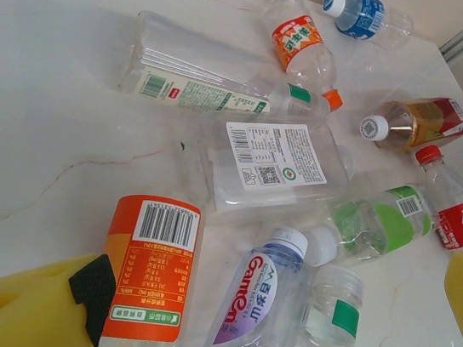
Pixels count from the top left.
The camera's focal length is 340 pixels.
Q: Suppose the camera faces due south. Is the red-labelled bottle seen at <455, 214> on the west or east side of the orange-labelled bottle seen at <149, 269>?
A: west
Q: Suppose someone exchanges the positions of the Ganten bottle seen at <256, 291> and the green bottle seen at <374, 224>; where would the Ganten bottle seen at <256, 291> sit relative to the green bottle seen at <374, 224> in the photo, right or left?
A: right
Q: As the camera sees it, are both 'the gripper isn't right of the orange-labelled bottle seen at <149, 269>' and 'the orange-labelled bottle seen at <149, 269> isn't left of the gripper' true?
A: no
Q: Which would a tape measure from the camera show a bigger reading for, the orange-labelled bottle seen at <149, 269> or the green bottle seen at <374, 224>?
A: the green bottle
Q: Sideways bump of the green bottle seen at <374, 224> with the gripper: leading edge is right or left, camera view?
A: right
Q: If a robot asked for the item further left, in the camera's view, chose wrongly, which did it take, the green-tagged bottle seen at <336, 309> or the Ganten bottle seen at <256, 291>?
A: the green-tagged bottle
